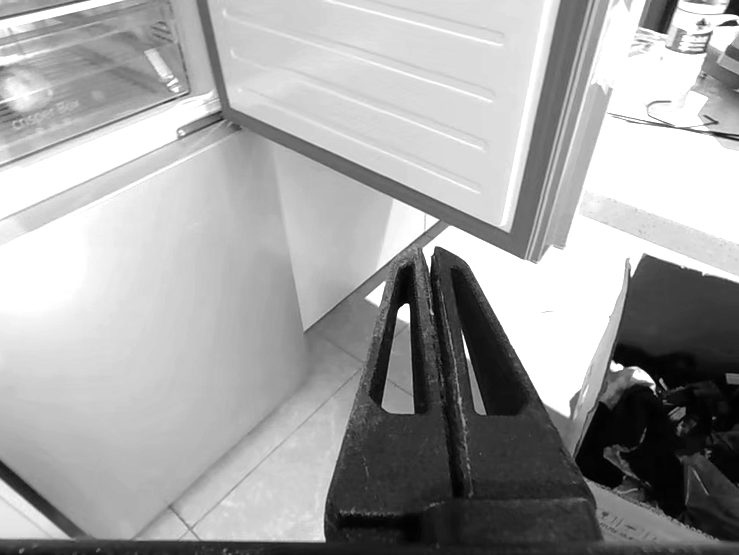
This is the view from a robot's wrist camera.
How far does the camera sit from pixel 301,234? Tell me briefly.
Seen from the camera, pixel 301,234 lies at a depth of 1201 millimetres.
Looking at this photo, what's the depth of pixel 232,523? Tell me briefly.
From the lens, pixel 232,523 is about 1147 millimetres away.
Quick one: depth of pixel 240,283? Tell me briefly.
From the viewpoint of this photo, pixel 240,283 is 1009 millimetres away.
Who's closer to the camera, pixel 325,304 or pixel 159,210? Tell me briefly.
Looking at pixel 325,304 and pixel 159,210, the camera sits closer to pixel 159,210.
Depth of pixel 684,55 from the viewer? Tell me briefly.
Looking through the camera, pixel 684,55 is about 738 millimetres away.
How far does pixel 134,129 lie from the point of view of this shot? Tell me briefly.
In camera coordinates, pixel 134,129 has a depth of 780 millimetres.
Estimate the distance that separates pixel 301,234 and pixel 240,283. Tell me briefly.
The estimated distance from pixel 240,283 to pixel 301,234 is 244 millimetres.
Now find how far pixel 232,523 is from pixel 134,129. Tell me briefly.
The distance of pixel 134,129 from pixel 232,523 is about 885 millimetres.
